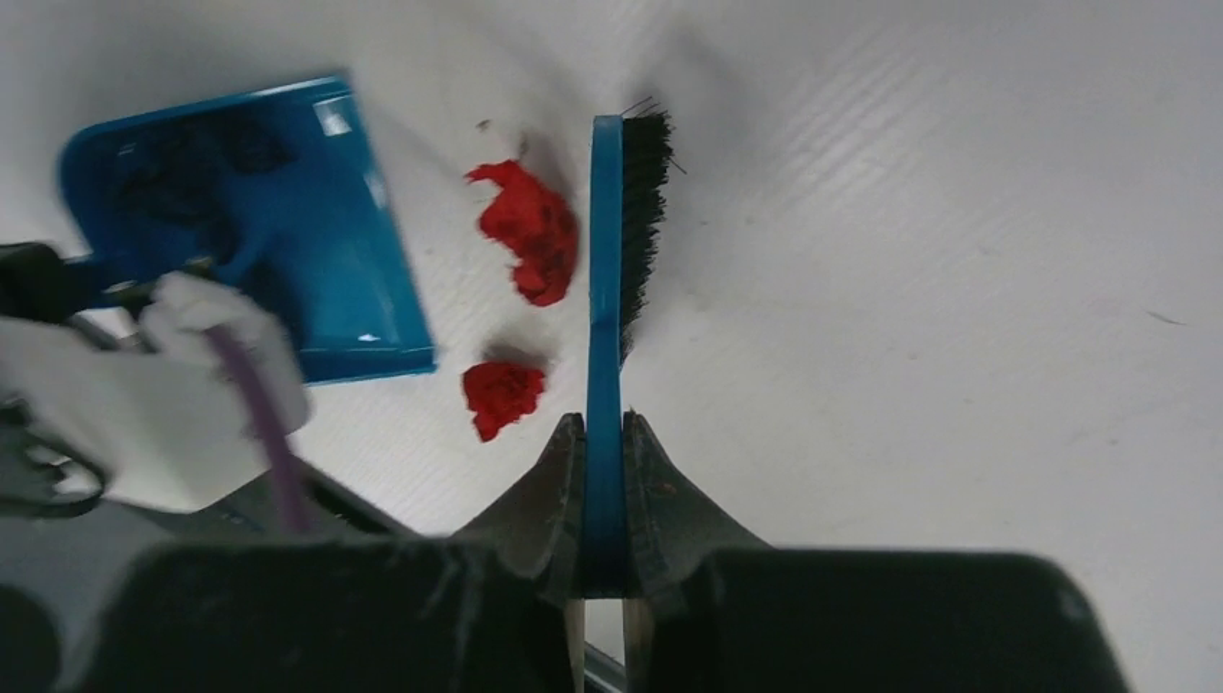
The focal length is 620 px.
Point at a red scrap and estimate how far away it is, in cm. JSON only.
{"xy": [528, 220], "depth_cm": 22.0}
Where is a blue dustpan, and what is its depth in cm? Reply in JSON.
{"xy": [235, 179], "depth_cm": 24.9}
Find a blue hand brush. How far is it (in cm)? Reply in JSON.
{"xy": [643, 143], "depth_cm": 20.5}
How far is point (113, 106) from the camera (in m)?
0.25
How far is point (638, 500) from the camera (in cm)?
9.0
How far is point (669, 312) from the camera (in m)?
0.25
